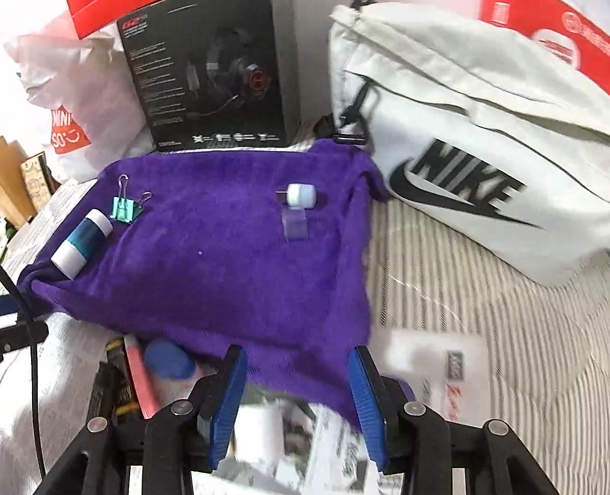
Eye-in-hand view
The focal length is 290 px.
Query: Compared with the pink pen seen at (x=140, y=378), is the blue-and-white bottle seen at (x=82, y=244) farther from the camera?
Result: Yep
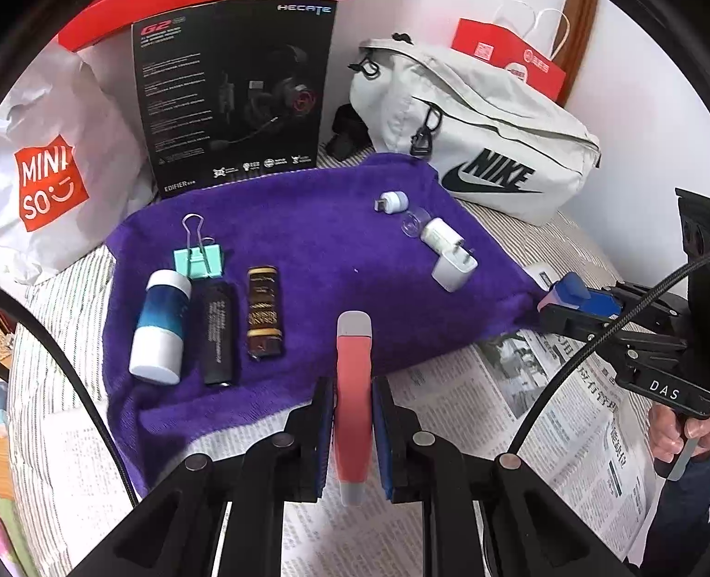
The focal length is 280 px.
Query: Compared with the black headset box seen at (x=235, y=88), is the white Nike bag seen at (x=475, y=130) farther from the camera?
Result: Yep
